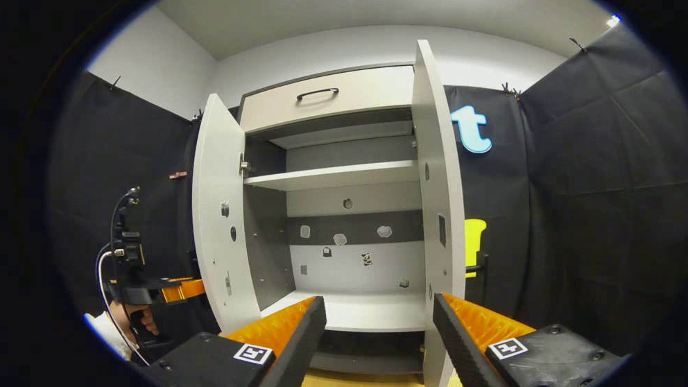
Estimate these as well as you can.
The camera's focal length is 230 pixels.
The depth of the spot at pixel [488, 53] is 102 centimeters.
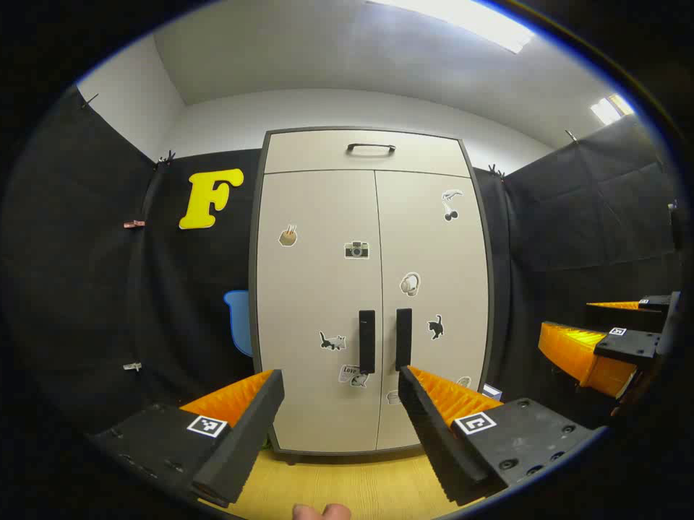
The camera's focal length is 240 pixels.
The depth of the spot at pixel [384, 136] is 51 centimeters.
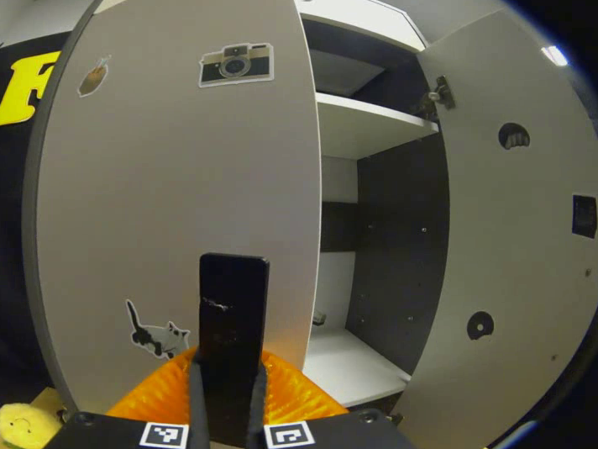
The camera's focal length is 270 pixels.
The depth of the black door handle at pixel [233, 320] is 10 centimeters.
